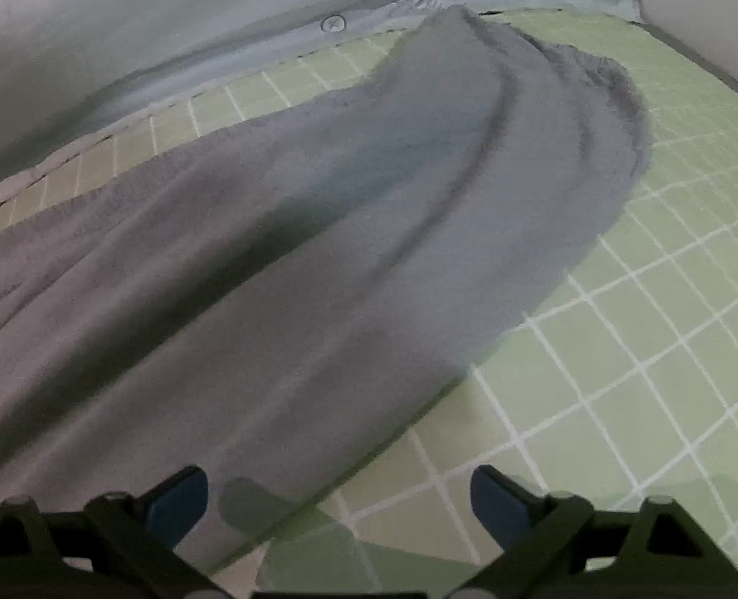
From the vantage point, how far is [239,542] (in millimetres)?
158

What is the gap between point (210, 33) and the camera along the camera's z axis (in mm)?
346

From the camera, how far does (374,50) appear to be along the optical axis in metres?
0.416

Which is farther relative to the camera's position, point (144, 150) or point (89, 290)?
point (144, 150)

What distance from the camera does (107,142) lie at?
1.170 feet

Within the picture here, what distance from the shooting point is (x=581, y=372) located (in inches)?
7.84

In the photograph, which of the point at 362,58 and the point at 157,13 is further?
the point at 362,58

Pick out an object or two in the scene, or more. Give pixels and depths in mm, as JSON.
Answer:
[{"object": "grey garment", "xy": [273, 254], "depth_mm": 241}, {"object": "pale blue duvet", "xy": [90, 28], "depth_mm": 274}, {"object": "green checked sheet", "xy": [669, 376], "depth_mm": 195}]

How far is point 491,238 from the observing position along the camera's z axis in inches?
9.60

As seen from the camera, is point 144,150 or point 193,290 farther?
point 144,150

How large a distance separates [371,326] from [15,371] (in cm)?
20.8

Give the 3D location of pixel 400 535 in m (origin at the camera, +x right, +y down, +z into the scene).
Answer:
(0.013, 0.091, 0.160)

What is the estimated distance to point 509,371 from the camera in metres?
0.201

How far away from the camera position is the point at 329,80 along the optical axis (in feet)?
1.236

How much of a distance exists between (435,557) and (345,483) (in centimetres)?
4.8

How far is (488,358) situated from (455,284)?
0.139 feet

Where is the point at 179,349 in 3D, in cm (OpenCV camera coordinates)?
(-9.2, 2.3, 20.5)

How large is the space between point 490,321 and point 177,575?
0.609 ft
